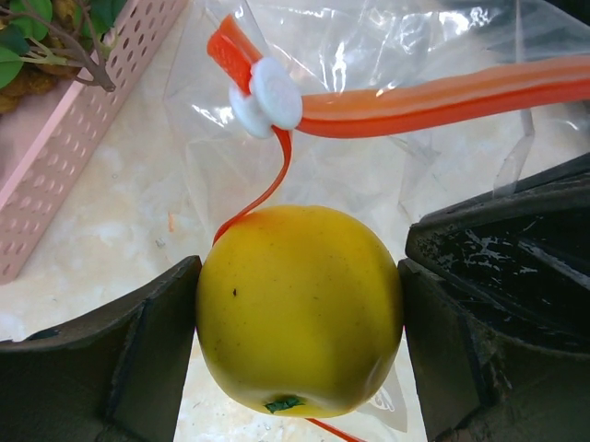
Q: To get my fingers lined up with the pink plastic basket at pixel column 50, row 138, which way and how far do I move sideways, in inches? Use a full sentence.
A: The left-right offset of the pink plastic basket at pixel column 50, row 138 with respect to the end effector is 5.4 inches left.
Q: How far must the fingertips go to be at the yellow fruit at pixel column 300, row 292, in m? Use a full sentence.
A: Right now, the yellow fruit at pixel column 300, row 292 is 0.044 meters from the gripper tips.
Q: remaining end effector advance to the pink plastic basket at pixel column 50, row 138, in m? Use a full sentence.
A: Depth-wise, along the approach, the pink plastic basket at pixel column 50, row 138 lies in front of the fingers by 0.077 meters.
